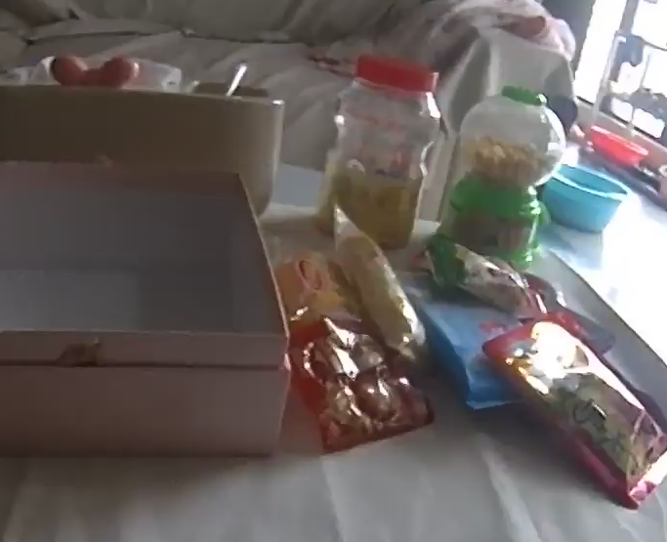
How much larger is the depth of the large red packet @ (589, 403) than that of the open pink box @ (71, 363)? Answer: 10.3 cm
which one is more distant the surface at (254, 229) or the surface at (231, 467) Answer: The surface at (254, 229)
Please report the distance between the lens and the surface at (187, 72). Answer: 158.8 cm
How far is the surface at (466, 210) from where the picture was taken? Answer: 60.7 cm
What's the depth of the surface at (564, 503) in this frame? Answer: 34.8 cm
What's the depth to the surface at (62, 190)? Answer: 45.2 cm
Camera-to-red chestnut packet @ (359, 382) range? Answer: 38.3 cm
